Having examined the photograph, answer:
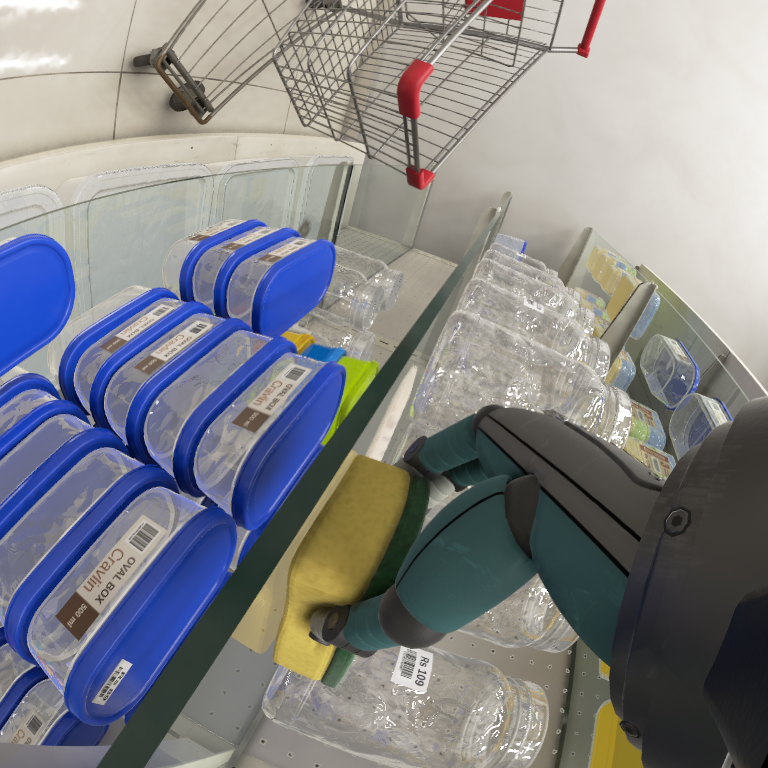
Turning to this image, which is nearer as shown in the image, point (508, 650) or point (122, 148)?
point (508, 650)

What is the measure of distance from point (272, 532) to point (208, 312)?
347mm

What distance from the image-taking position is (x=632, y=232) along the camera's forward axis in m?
1.395

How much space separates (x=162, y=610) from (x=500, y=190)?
1.795 meters

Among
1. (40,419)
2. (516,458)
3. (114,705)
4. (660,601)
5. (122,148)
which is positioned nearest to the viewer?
(660,601)

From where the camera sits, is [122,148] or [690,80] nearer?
[122,148]

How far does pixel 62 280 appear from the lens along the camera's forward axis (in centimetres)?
23.7

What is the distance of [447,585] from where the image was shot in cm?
7.2

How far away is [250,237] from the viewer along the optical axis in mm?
441

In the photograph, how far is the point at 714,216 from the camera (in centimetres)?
118.7

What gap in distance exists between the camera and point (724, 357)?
0.670m

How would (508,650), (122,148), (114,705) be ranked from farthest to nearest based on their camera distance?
(122,148) > (508,650) > (114,705)

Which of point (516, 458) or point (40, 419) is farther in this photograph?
point (40, 419)

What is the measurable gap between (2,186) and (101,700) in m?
0.680

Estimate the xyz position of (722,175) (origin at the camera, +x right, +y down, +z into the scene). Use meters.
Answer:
(1.494, -0.920, 1.077)

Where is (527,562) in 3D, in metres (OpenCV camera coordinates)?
(0.029, 0.036, 0.068)

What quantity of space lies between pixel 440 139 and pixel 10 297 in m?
1.740

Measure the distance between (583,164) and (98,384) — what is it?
1.794m

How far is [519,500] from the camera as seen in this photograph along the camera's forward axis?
0.236 ft

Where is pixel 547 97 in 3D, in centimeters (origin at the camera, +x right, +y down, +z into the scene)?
(69.1, -121.1, 123.3)

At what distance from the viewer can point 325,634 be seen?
0.099m

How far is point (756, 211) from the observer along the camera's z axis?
106.9 centimetres
